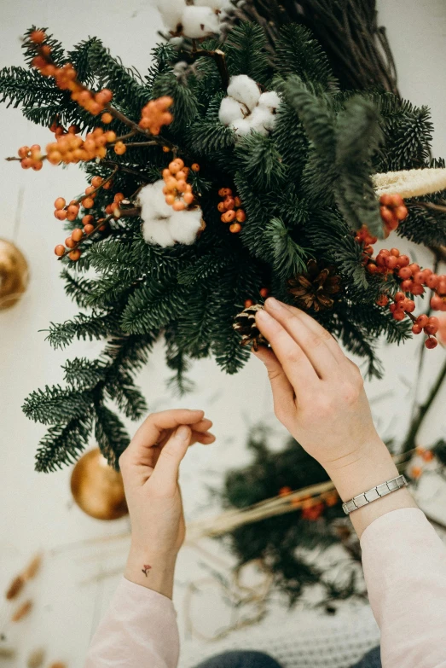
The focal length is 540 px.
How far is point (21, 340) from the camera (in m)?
0.62
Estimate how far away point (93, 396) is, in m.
0.45
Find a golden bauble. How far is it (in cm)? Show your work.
Pixel: (98, 487)
Endpoints: (83, 455), (113, 519)
Apparent span = √((113 - 83)² + (519 - 455)²) = 71 px
Actual span ≈ 7.6 cm
Depth = focal length × actual span / apparent span = 540 × 7.6 / 71 = 57.8 cm
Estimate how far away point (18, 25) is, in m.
0.58
